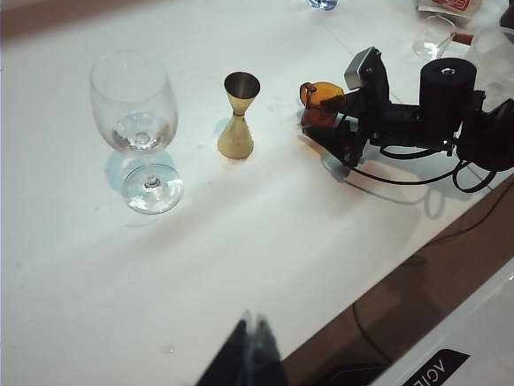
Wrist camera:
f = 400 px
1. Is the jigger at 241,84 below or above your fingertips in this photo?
Above.
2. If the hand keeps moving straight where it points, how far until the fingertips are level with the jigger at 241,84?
40.9 cm.
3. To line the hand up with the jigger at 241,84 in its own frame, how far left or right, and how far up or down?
5.4 cm to the left / 6.0 cm down.
